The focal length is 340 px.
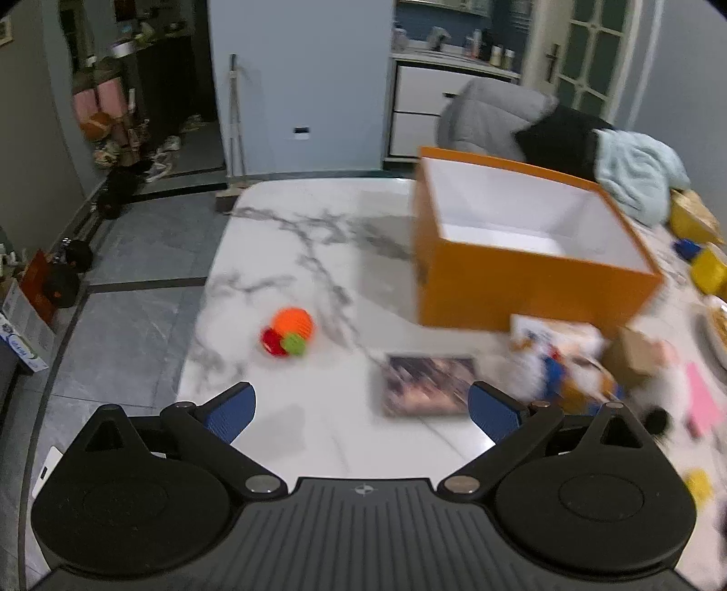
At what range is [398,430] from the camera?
0.27 m

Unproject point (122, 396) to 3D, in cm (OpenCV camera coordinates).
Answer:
(-82.4, 30.3, 91.5)

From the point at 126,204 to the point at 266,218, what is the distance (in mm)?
1837

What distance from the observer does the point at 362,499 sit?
56 millimetres

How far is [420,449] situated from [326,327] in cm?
14.8

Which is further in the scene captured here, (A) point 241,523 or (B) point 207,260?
(B) point 207,260

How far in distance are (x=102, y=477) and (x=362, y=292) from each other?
12.82 inches

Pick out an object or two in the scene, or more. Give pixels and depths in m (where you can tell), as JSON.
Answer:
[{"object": "orange ball", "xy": [291, 335], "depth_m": 0.299}, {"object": "plush toys", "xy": [568, 363]}, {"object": "orange box", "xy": [522, 254]}]

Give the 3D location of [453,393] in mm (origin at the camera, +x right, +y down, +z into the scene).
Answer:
(79, 76, 283)

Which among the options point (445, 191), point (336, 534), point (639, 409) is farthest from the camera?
point (445, 191)

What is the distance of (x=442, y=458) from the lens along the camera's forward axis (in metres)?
0.25

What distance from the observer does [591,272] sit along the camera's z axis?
0.895 feet

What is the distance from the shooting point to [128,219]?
1523 millimetres

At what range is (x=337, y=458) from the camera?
25.0 cm

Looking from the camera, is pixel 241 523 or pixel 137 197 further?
pixel 137 197

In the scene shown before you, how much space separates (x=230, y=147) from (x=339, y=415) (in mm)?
1611

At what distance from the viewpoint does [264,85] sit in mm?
1302

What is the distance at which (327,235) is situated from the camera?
0.43 meters
